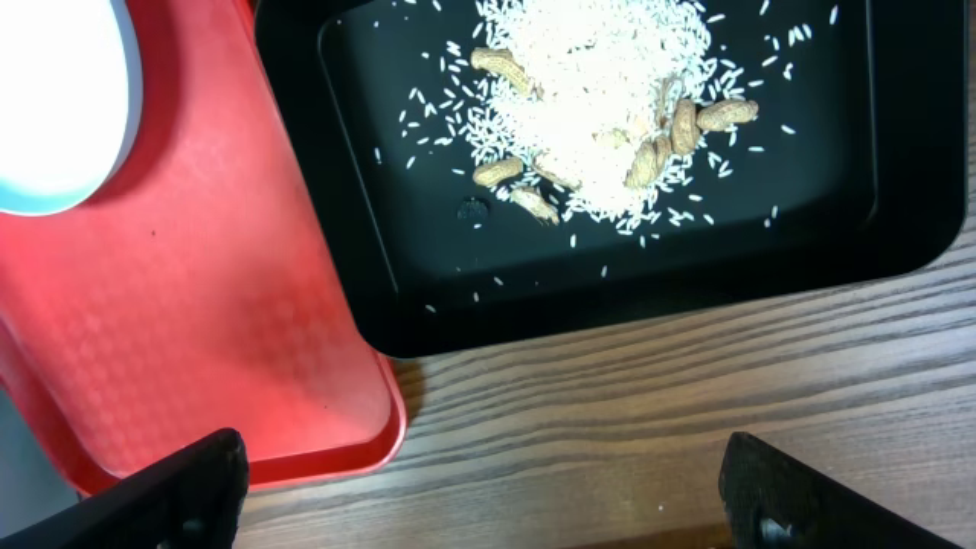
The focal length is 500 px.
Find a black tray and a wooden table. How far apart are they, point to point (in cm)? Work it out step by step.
Black tray: at (456, 305), depth ≈ 28.5 cm
Wooden table: at (688, 398), depth ≈ 27.7 cm
Difference in the image plane ≈ 14.1 cm
Depth difference = 28.5 - 27.7 = 0.8 cm
Straight-line distance = √(difference in the image plane² + depth difference²) = √(14.1² + 0.8²) = 14.1 cm
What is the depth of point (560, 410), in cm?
29.4
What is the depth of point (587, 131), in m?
0.238
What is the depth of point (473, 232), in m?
0.270
